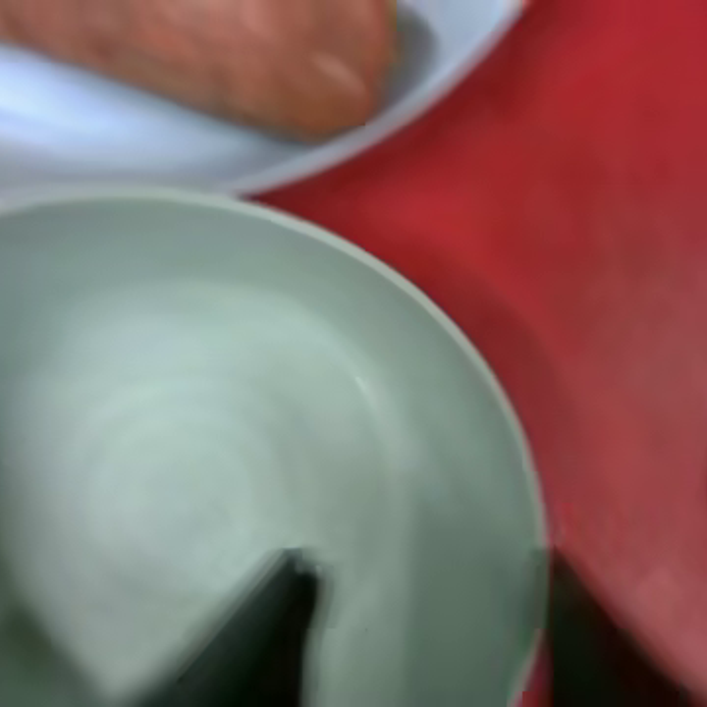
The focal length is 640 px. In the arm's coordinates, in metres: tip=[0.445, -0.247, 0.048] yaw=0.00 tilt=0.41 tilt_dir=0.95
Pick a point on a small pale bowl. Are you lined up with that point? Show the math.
Small pale bowl: at (154, 489)
Spot straight below the gripper: (374, 490)
Offset right in the image ≈ -0.045 m
Offset up in the image ≈ 0.001 m
Image right, in the arm's axes = (cos(yaw), sin(yaw)) = (cos(0.00), sin(0.00)) = (1.000, 0.000)
Image up, in the arm's axes = (-sin(yaw), cos(yaw)) = (0.000, 1.000)
Move = offset right × image right + offset up × image up = -0.045 × (1.000, 0.000) + 0.001 × (0.000, 1.000) = (-0.045, 0.001) m
Goal = tip + move = (0.445, -0.247) + (-0.045, 0.001) = (0.400, -0.246) m
Length of the move = √((-0.045)² + 0.001²) = 0.045 m
Lined up (within 0.02 m)? 0.045 ≥ 0.02, so no
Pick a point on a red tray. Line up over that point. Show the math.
Red tray: at (645, 295)
Spot straight below the gripper: (374, 490)
Offset right in the image ≈ 0.071 m
Offset up in the image ≈ 0.041 m
Image right, in the arm's axes = (cos(yaw), sin(yaw)) = (cos(0.00), sin(0.00)) = (1.000, 0.000)
Image up, in the arm's axes = (-sin(yaw), cos(yaw)) = (0.000, 1.000)
Move = offset right × image right + offset up × image up = 0.071 × (1.000, 0.000) + 0.041 × (0.000, 1.000) = (0.071, 0.041) m
Goal = tip + move = (0.445, -0.247) + (0.071, 0.041) = (0.516, -0.206) m
Length of the move = √(0.071² + 0.041²) = 0.082 m
Already lined up (within 0.02 m)? 0.082 ≥ 0.02, so no
